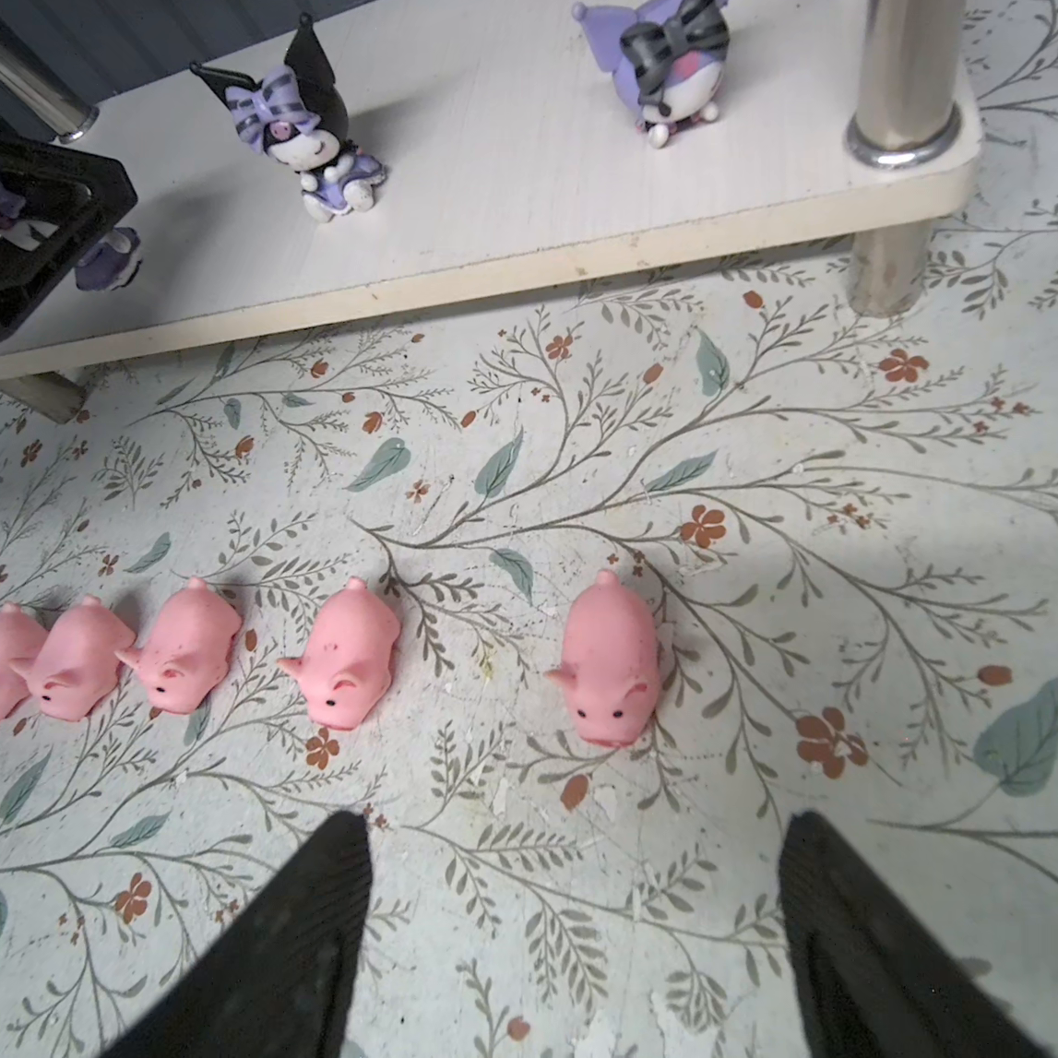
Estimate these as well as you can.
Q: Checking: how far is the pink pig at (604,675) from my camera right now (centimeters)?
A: 18.7
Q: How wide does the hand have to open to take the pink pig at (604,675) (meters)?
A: 0.031
